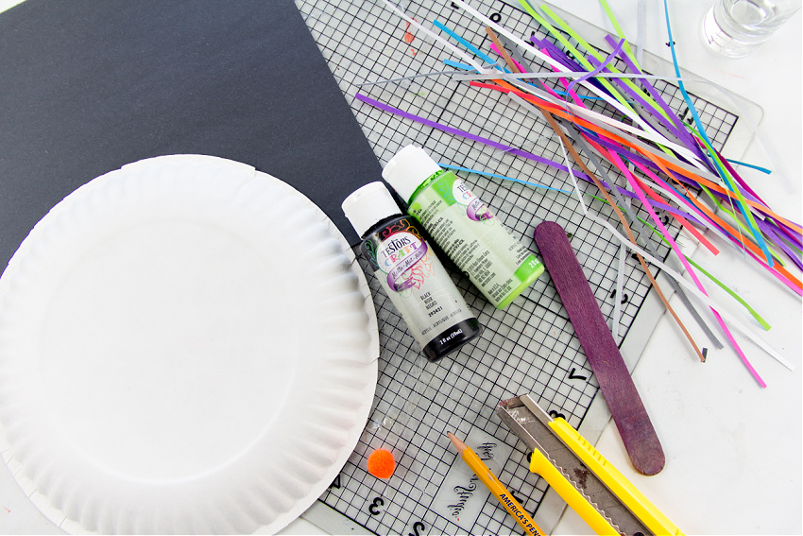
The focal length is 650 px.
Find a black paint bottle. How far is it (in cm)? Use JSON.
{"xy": [410, 273], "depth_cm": 35.0}
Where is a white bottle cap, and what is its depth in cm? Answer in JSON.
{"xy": [409, 170], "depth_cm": 35.6}
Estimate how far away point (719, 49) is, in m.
0.403
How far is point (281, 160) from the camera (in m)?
0.398
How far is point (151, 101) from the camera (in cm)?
40.5
